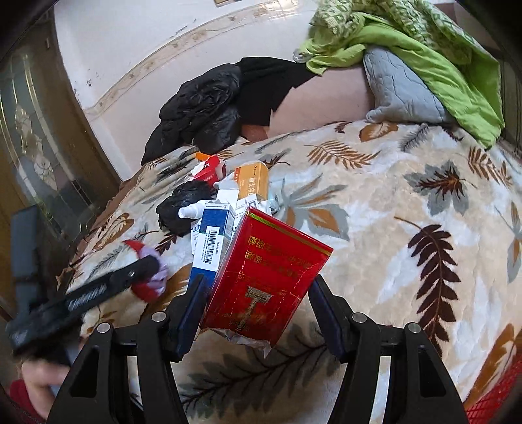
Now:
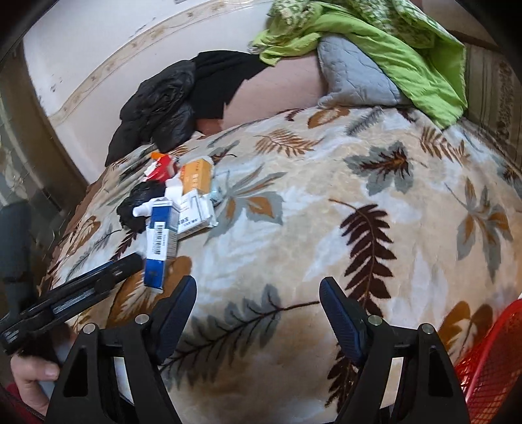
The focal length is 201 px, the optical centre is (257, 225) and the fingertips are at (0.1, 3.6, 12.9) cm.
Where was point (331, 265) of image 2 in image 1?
[404, 287]
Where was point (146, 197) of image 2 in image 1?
[193, 198]
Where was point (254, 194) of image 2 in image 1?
[315, 206]
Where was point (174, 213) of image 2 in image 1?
[230, 218]
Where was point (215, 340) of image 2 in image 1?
[274, 367]
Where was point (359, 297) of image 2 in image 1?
[429, 321]
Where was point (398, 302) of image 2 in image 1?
[462, 326]
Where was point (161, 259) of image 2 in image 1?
[211, 269]
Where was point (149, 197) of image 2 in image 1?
[196, 199]
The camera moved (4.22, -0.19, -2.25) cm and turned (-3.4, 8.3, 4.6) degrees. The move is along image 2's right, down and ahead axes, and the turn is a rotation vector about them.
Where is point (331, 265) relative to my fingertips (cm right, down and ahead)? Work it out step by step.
Same point in image 1: (404, 287)
Lens distortion: too large to triangulate
Depth by eye ≈ 18.2 cm
Right of the camera ≈ 7.1 cm
Down from the camera ≈ 4.0 cm
From the fingertips = (right, down, depth) - fingertips = (7.1, 4.0, 18.2) - (0.1, 3.6, 12.9) = (7.0, 0.4, 5.3) cm
Between the fingers? no
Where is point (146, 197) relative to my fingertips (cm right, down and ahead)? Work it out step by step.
Same point in image 1: (193, 198)
Lens distortion: too large to triangulate
Depth by eye ≈ 30.1 cm
Right of the camera ≈ -18.8 cm
Down from the camera ≈ -4.7 cm
From the fingertips = (right, down, depth) - fingertips = (-18.8, -4.7, 30.1) - (0.1, 3.6, 12.9) = (-18.9, -8.3, 17.2) cm
Between the fingers? no
